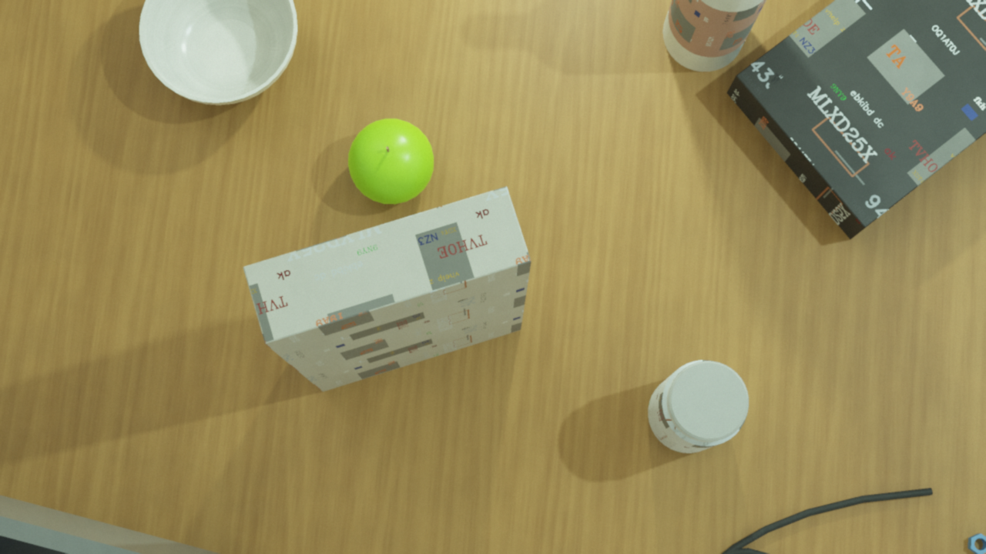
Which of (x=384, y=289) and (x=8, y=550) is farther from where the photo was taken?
(x=8, y=550)

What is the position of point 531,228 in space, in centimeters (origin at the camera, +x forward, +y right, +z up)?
(125.1, 3.5, 4.5)

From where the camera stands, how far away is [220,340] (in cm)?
123.1

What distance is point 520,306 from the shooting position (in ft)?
3.600

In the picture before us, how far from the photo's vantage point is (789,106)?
1.219 metres

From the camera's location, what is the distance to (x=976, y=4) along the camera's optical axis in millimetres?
1237

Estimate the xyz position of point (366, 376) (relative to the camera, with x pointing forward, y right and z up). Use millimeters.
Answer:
(1214, -112, -88)

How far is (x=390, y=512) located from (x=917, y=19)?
0.645 meters

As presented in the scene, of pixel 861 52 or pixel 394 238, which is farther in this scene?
pixel 861 52

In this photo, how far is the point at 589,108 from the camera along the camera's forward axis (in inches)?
50.06

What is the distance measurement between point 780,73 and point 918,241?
0.200 m

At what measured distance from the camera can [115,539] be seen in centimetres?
104.7

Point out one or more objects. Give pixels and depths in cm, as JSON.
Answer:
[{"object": "bowl", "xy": [218, 46], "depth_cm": 127.7}, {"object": "box", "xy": [395, 291], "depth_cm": 91.4}]

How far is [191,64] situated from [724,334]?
54.9 centimetres

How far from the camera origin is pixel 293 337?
0.917 metres

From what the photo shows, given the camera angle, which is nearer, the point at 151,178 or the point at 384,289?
the point at 384,289

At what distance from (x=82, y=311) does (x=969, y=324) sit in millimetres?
799

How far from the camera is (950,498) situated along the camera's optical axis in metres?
1.207
